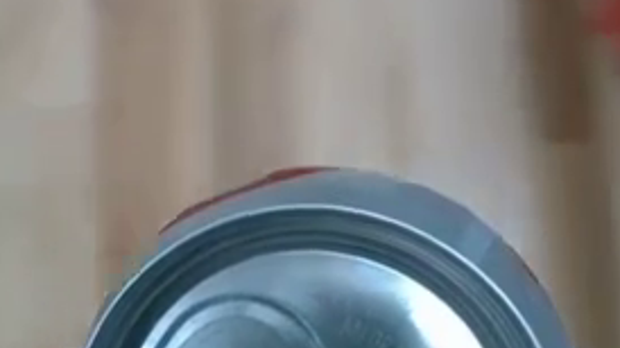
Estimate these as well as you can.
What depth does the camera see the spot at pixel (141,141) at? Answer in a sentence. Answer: The camera sees the spot at pixel (141,141) at a depth of 26.7 cm.
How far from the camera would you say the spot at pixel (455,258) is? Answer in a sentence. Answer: The scene depth at the spot at pixel (455,258) is 8.3 cm.
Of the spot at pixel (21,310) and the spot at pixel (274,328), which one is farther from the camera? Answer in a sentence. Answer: Comparing how far the spot at pixel (274,328) and the spot at pixel (21,310) are from the camera, the farther is the spot at pixel (21,310).
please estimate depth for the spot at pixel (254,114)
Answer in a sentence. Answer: The estimated depth of the spot at pixel (254,114) from the camera is 27.0 cm.
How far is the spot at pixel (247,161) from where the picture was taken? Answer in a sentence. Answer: The distance between the lens and the spot at pixel (247,161) is 26.5 cm.
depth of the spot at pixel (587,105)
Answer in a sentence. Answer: From the viewpoint of this photo, the spot at pixel (587,105) is 27.8 cm away.
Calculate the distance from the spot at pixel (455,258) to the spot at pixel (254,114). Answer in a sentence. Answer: Measured point to point, the spot at pixel (455,258) and the spot at pixel (254,114) are 19.4 cm apart.
